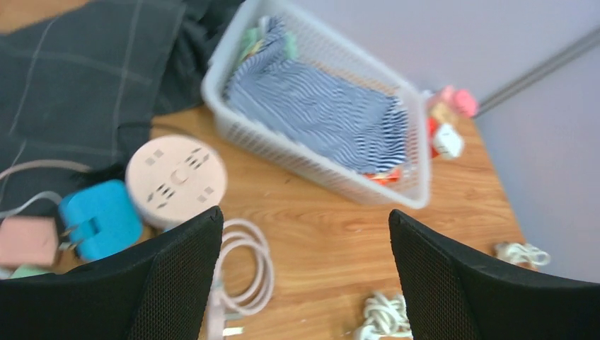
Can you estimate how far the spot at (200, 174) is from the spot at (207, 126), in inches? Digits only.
4.8
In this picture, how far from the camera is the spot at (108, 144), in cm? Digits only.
35.2
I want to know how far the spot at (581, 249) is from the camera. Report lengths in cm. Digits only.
69.4
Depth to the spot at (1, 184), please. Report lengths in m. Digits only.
0.273
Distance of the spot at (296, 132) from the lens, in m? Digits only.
0.434
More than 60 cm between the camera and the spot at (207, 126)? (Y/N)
N
